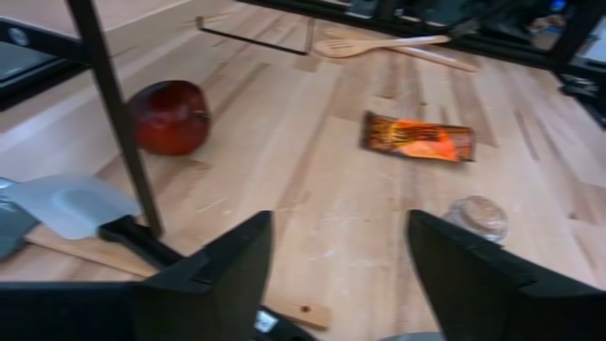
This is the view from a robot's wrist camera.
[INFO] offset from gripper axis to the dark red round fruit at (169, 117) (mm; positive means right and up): (-127, +12)
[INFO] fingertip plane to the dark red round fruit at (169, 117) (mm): 163
